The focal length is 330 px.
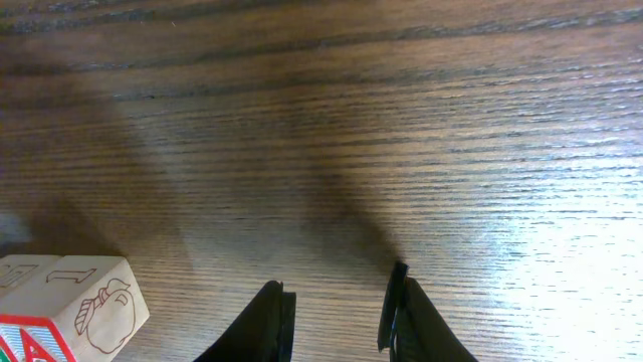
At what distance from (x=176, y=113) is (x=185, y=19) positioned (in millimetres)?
26

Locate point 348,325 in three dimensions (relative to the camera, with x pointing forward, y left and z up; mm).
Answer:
(113, -10, -51)

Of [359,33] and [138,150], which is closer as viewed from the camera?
[359,33]

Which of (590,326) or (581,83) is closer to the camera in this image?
(581,83)

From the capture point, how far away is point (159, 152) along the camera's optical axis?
0.333 ft

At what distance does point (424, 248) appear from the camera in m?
0.096

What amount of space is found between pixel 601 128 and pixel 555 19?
0.027 meters

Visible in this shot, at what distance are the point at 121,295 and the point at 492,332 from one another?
0.424 ft

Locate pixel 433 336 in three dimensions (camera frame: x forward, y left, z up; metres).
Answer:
(0.064, -0.023, -0.031)

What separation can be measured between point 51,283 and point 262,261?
0.073m

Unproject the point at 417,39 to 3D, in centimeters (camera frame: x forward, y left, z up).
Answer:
(7.5, -2.3, 3.2)

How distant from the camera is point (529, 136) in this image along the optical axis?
3.07 inches

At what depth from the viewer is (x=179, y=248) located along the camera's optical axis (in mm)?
116

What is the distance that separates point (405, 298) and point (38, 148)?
0.420 ft

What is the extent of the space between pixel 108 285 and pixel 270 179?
0.072 m

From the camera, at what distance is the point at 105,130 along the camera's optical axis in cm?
10.2

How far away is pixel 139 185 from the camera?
108 millimetres

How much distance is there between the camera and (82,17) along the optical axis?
0.089 meters

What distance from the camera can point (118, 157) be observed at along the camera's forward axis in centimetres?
10.5

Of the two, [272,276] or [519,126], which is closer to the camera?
[519,126]

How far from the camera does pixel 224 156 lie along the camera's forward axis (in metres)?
0.097
